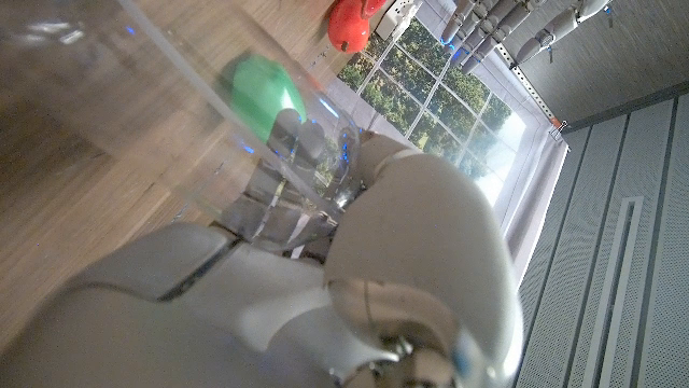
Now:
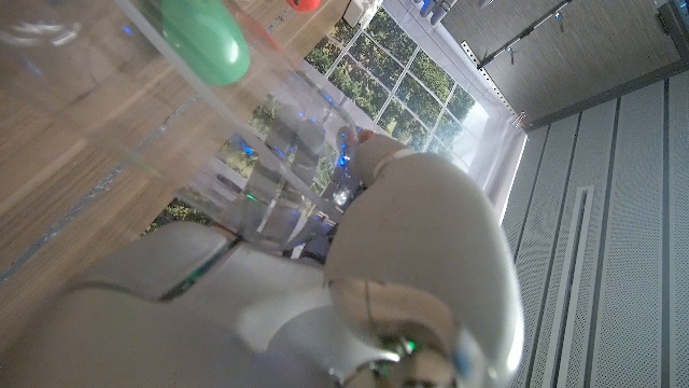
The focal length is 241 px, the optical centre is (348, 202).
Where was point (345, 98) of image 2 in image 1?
[376, 114]
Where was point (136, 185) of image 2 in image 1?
[190, 221]
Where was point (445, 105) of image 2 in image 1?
[479, 116]
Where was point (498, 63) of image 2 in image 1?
[535, 61]
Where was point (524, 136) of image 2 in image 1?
[565, 146]
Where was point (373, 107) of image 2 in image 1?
[404, 122]
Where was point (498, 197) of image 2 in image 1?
[536, 211]
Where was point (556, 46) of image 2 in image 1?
[602, 43]
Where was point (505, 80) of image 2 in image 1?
[542, 79]
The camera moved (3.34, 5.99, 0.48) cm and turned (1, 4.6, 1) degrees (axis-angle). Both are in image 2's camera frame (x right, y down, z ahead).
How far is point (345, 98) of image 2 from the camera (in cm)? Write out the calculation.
In image 1: (376, 114)
Lens distortion: small, but non-square pixels can throw off triangulation
Depth by eye ≈ 74.4 cm
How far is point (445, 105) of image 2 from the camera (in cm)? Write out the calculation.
In image 1: (479, 116)
Lens distortion: small, but non-square pixels can throw off triangulation
Depth by eye ≈ 91.4 cm
